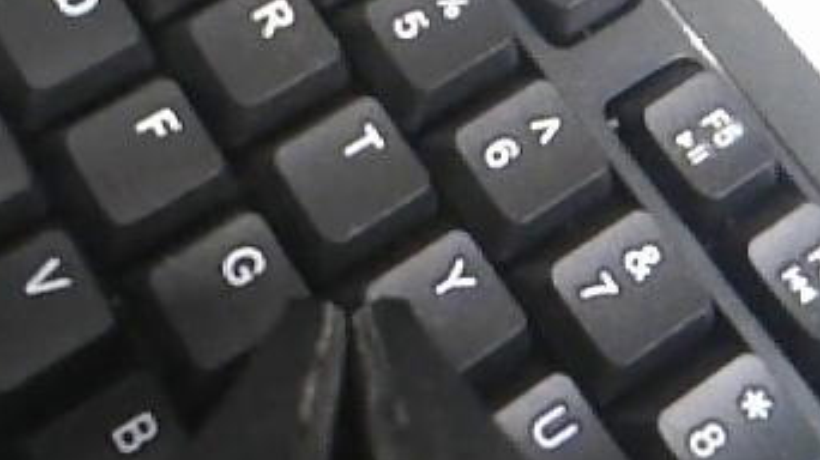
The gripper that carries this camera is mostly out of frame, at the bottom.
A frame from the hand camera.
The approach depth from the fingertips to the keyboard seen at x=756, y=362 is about 0.01 metres.
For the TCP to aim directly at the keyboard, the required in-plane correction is 0.04 metres right and 0.00 metres up.
